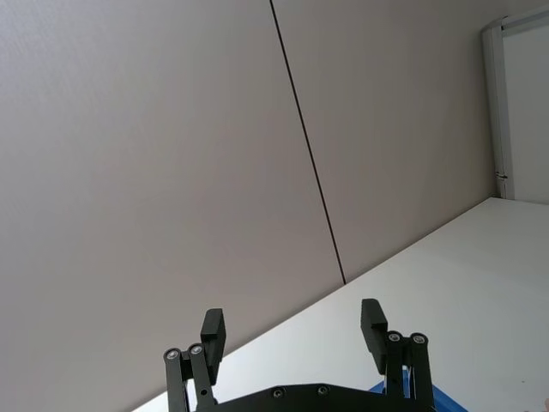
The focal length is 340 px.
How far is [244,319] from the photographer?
0.53 meters

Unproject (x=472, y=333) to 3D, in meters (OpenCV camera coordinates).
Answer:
(0.251, 0.170, 0.429)

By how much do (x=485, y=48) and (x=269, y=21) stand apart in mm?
450

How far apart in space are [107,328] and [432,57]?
69.2 cm

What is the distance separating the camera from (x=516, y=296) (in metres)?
0.46

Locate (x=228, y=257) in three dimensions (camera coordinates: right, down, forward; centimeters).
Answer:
(-7.1, 8.5, 50.7)

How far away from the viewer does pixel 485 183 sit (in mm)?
736

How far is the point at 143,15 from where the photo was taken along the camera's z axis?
410mm

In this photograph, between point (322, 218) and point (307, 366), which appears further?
point (322, 218)

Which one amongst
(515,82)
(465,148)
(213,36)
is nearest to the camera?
(213,36)

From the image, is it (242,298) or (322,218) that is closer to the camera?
(242,298)

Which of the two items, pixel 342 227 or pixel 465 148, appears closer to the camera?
pixel 342 227

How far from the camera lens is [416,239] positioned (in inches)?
26.61

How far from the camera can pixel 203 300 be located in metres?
0.50

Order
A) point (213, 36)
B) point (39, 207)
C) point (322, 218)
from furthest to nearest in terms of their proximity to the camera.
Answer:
point (322, 218)
point (213, 36)
point (39, 207)

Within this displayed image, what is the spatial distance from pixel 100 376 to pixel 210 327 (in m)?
0.39

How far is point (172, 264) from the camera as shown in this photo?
1.546 ft

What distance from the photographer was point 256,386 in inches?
17.59

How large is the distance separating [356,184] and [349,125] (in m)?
0.10

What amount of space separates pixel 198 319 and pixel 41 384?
20.1cm

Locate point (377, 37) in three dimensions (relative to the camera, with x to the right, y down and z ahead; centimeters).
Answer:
(16.9, -27.3, 56.1)

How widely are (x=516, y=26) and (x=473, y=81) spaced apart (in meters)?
0.11

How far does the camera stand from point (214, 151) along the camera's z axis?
47.3 cm
